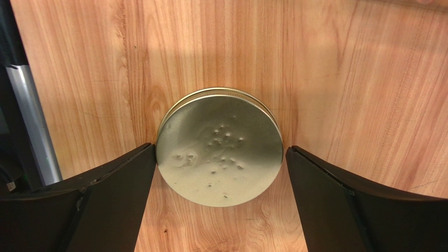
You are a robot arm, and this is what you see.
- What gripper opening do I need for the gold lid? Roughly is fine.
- 8 cm.
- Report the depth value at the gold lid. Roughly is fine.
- 14 cm.
